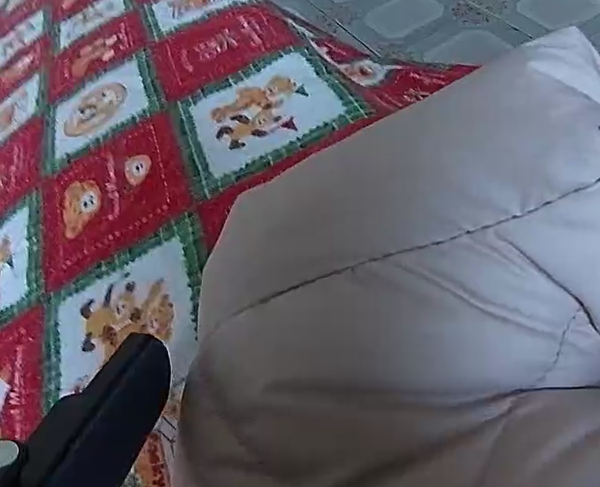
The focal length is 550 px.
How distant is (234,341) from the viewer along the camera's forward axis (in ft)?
0.335

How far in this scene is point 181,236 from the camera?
240 mm

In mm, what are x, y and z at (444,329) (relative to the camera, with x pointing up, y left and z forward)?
(-15, -25, 93)

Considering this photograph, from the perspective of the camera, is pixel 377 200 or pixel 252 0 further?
pixel 252 0

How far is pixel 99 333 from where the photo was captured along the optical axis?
0.225 meters

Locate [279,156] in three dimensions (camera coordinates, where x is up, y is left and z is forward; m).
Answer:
(0.039, 0.010, 0.246)

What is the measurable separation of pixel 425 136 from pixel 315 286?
36 mm

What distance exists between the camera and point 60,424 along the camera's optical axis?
83mm

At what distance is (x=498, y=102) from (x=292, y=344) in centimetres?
6.1

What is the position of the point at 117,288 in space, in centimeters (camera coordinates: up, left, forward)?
(-2.1, 8.2, 23.6)

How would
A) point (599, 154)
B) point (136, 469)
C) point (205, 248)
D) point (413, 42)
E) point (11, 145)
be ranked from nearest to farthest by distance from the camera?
point (599, 154)
point (136, 469)
point (205, 248)
point (11, 145)
point (413, 42)

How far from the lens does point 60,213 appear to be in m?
0.288

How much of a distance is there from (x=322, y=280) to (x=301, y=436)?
2.9cm

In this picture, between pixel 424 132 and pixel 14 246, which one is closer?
pixel 424 132

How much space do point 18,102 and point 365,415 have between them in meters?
0.434

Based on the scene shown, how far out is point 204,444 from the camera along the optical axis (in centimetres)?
9.9

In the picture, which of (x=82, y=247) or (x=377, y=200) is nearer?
(x=377, y=200)

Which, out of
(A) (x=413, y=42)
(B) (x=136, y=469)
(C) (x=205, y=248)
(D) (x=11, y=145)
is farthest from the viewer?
(A) (x=413, y=42)

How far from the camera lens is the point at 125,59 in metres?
0.370

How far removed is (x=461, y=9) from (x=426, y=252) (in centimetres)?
135.5

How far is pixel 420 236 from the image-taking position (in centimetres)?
9.6

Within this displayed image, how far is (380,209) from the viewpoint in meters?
0.099
